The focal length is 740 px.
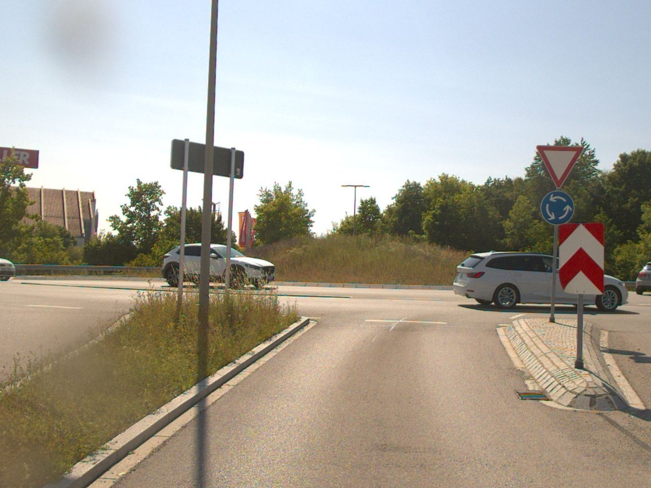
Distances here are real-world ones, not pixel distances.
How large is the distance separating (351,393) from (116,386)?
230cm

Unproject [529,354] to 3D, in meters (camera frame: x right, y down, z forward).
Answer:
(2.78, 1.44, 10.08)

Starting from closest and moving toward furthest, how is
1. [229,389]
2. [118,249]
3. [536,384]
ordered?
[229,389] → [536,384] → [118,249]

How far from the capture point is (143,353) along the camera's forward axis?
26.0ft

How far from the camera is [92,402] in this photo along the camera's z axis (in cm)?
614

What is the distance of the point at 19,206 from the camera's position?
59126 millimetres

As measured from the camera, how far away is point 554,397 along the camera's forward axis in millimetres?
7571

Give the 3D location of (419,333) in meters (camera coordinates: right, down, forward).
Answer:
(1.60, 1.46, 12.70)

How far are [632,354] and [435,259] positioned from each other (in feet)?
85.6

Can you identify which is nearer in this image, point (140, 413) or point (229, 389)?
point (140, 413)

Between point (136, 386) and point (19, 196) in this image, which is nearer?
point (136, 386)

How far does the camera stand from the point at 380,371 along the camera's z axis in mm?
8806

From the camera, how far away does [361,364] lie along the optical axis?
369 inches

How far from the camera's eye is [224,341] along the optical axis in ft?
31.8

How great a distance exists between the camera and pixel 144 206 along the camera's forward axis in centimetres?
7337

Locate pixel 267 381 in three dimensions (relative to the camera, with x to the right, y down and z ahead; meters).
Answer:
(-0.62, 1.41, 8.02)

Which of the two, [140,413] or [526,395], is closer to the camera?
[140,413]

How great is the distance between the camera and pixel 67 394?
242 inches

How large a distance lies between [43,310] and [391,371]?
9548 mm

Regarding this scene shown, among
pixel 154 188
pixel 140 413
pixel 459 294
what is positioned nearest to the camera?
pixel 140 413

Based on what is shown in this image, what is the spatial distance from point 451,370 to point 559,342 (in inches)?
81.7

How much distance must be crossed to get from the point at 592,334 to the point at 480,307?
7.00 meters

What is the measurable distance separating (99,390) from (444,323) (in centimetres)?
876
